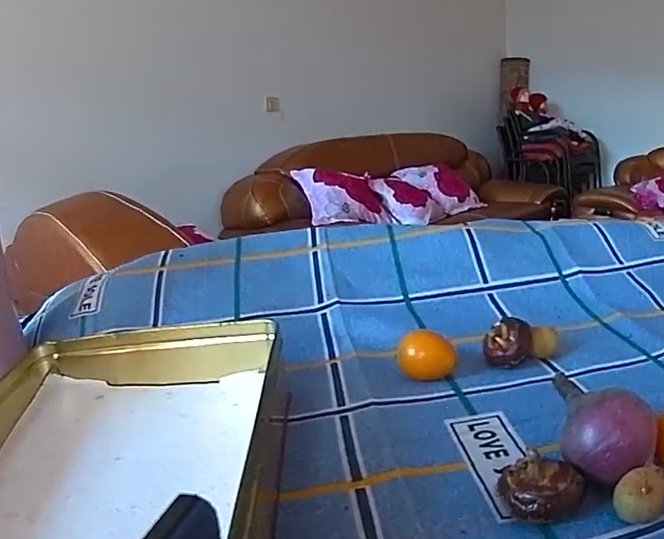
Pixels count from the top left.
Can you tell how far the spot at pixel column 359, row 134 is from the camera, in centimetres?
352.9

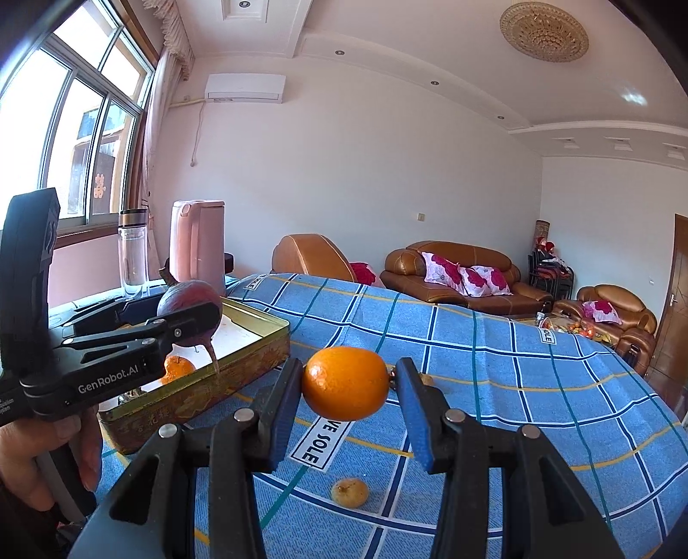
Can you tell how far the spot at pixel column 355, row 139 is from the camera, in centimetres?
244.7

